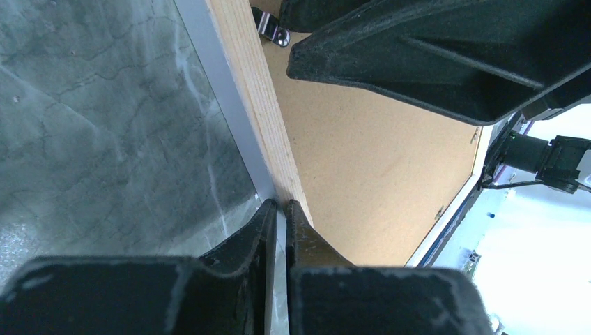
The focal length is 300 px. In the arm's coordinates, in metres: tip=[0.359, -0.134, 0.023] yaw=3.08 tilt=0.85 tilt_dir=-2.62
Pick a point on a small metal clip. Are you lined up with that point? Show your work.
Small metal clip: pixel (270, 29)
Where the gripper would land if it went straight down: (264, 193)
Gap right in the picture ≈ -0.002 m
Gap up in the picture ≈ 0.079 m
Picture right, in the arm's axes = (cos(yaw), sin(yaw)) = (cos(3.08), sin(3.08)) = (-0.998, 0.062)
Picture up, in the arm's axes = (-sin(yaw), cos(yaw)) = (-0.062, -0.998)
Move = gap right × picture right + gap up × picture up = -0.002 × (-0.998, 0.062) + 0.079 × (-0.062, -0.998) = (-0.003, -0.079) m
Target = tip + move = (0.359, -0.134) + (-0.003, -0.079) = (0.356, -0.213) m
Distance to move = √((-0.003)² + (-0.079)²) = 0.079 m
Lined up (within 0.02 m)? 0.079 ≥ 0.02, so no
